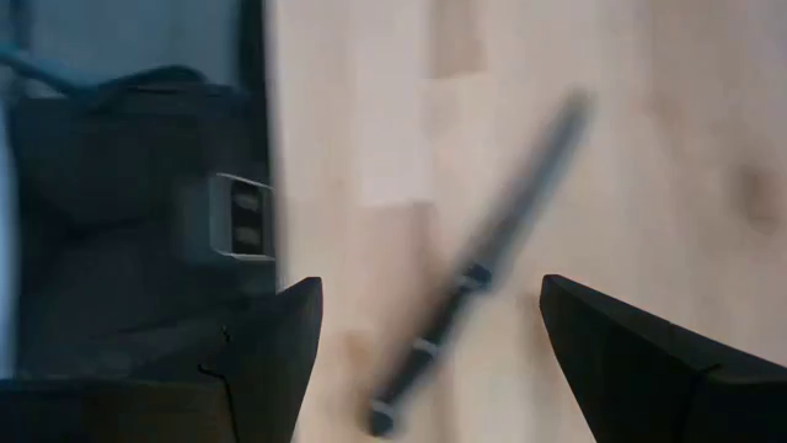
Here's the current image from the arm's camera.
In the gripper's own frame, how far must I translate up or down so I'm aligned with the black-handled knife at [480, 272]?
1.6 inches down
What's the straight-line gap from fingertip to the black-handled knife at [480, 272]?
4.0 inches
